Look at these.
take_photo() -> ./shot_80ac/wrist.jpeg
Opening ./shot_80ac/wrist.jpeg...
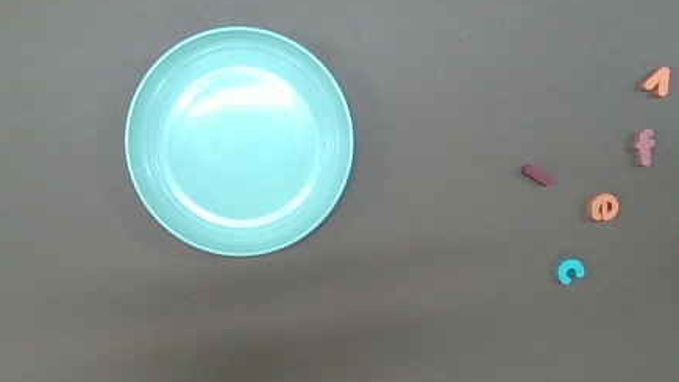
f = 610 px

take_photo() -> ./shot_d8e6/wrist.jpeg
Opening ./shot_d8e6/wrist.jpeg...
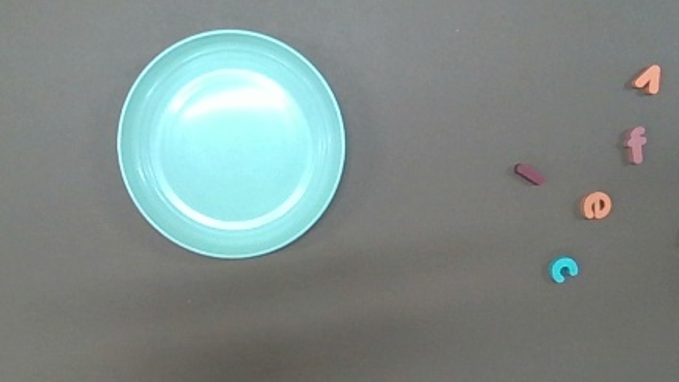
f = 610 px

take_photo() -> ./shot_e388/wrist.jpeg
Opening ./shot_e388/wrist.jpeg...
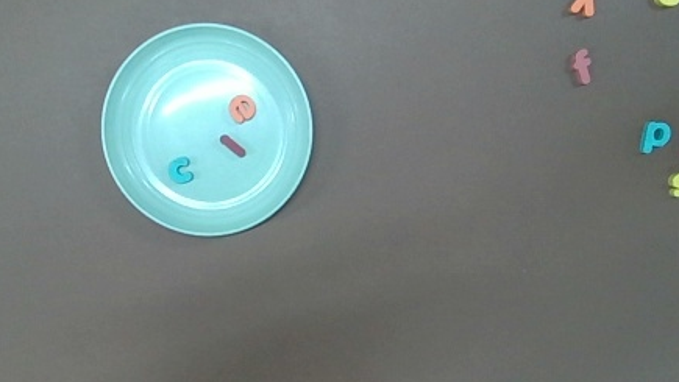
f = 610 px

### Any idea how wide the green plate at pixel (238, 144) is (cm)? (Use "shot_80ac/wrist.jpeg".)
My estimate is 19.9 cm.

